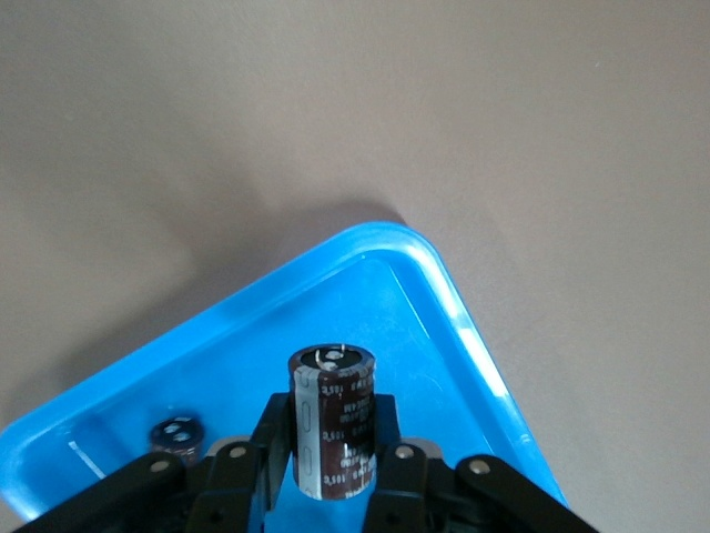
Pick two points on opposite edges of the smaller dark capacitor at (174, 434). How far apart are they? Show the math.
Physical size ≈ 3.0 cm
Endpoints: (153, 428), (201, 443)
Size in the image = √((201 - 153)² + (443 - 428)²) = 50 px
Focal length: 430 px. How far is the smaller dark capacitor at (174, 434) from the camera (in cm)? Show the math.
Depth = focal length · physical size / size in the image = 430 · 3.0 / 50 = 25.8 cm
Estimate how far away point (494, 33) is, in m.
0.22
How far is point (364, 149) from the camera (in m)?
0.23
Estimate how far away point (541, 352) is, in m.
0.27
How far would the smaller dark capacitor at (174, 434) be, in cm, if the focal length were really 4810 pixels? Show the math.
Depth = focal length · physical size / size in the image = 4810 · 3.0 / 50 = 288.6 cm
